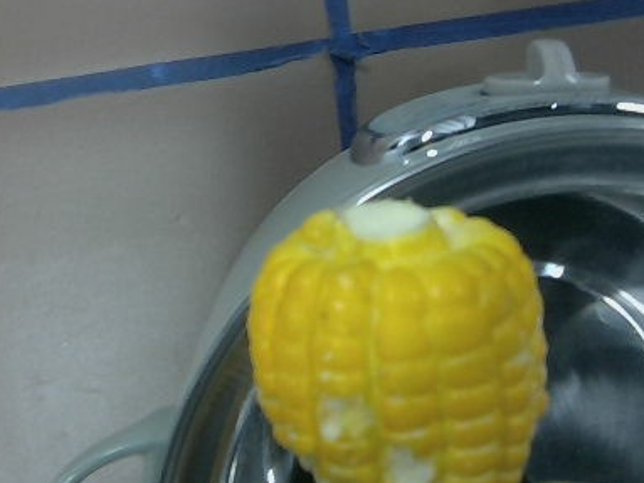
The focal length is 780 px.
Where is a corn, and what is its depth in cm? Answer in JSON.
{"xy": [394, 320], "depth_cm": 11.2}
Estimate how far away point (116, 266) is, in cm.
32.5
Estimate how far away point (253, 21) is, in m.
0.316
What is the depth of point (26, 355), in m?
0.328
